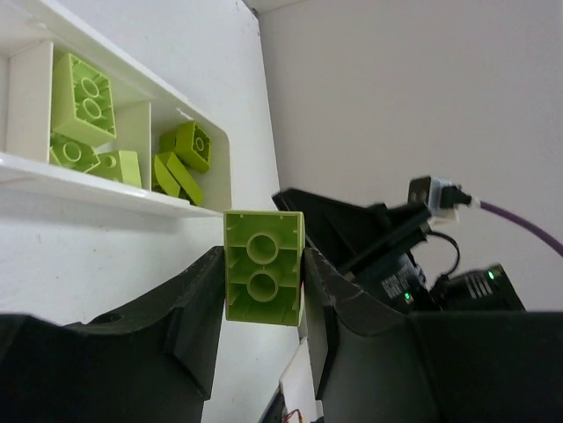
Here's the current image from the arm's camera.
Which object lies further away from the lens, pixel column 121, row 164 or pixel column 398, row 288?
pixel column 398, row 288

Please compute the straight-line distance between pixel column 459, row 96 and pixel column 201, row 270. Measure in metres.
0.681

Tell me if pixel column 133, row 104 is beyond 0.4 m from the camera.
no

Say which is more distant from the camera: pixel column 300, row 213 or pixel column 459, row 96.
pixel column 459, row 96

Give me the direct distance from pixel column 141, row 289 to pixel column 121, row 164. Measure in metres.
0.119

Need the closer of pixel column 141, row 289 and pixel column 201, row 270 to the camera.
pixel column 201, row 270

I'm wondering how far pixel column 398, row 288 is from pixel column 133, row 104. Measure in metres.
0.276

